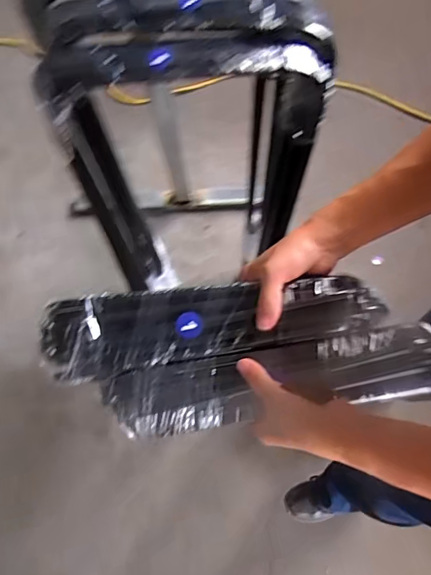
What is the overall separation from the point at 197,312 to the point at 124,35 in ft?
1.132

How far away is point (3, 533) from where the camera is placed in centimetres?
113.7

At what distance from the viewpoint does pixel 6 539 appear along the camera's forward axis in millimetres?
1134

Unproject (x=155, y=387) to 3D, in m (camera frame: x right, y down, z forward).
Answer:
(-0.057, 0.097, 0.424)

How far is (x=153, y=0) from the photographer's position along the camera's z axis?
544 millimetres

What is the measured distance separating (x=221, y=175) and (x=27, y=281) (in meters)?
0.666

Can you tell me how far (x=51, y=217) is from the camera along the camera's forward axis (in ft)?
5.027

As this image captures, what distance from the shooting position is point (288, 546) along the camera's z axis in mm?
1184

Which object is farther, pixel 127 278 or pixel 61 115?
pixel 127 278

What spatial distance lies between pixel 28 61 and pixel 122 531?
159.9cm

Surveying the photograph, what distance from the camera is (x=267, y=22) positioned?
53.2 centimetres

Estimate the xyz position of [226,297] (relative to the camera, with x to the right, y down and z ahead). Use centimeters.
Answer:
(1.1, 1.2, 44.0)

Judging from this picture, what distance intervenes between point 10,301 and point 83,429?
0.438 metres

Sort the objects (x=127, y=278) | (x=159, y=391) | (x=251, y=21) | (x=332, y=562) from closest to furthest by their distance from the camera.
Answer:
(x=159, y=391)
(x=251, y=21)
(x=127, y=278)
(x=332, y=562)

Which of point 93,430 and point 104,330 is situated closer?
point 104,330

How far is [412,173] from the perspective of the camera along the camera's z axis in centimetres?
40.3

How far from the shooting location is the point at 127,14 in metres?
0.544

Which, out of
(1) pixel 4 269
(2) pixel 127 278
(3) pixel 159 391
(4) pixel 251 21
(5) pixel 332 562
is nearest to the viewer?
(3) pixel 159 391

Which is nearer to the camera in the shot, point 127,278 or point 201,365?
point 201,365

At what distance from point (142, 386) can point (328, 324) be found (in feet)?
0.610

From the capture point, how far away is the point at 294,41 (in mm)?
538

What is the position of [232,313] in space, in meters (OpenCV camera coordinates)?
(0.016, 0.027, 0.431)
